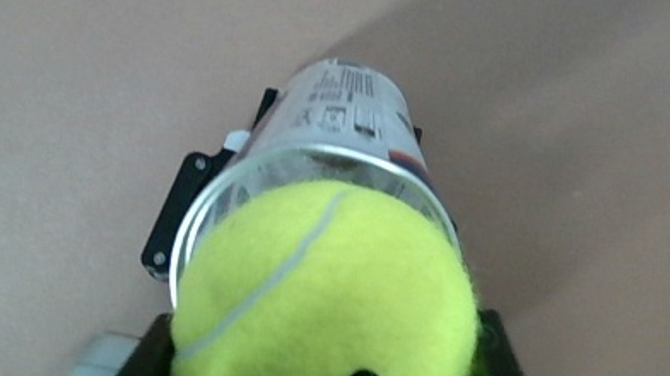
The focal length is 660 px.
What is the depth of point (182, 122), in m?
0.371
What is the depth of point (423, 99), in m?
0.368
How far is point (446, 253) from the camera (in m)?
0.134
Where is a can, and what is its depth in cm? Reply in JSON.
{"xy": [339, 123], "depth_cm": 20.2}
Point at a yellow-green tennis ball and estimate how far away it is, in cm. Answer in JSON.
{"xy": [323, 329], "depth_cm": 11.3}
